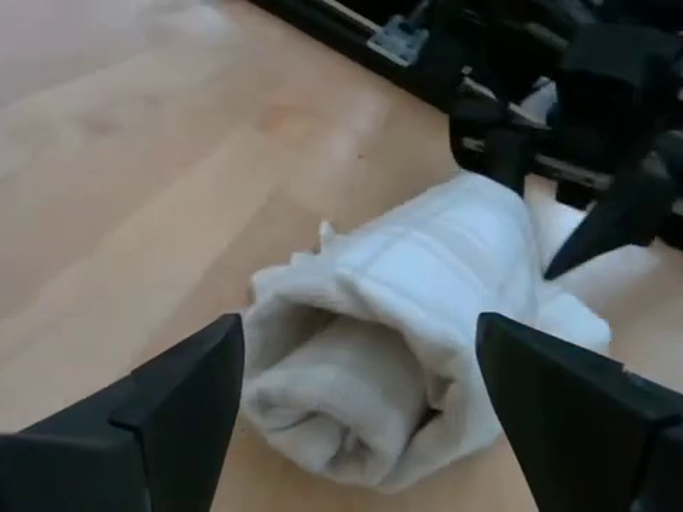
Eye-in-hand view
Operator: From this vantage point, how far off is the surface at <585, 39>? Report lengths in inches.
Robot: 10.7 in
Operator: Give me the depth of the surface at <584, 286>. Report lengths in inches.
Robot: 15.6 in
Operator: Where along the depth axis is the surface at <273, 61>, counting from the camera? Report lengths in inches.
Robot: 17.9 in
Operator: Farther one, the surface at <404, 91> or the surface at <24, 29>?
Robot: The surface at <404, 91>
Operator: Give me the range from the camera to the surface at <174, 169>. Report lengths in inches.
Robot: 10.8 in
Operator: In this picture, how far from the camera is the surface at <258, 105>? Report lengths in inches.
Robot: 14.8 in
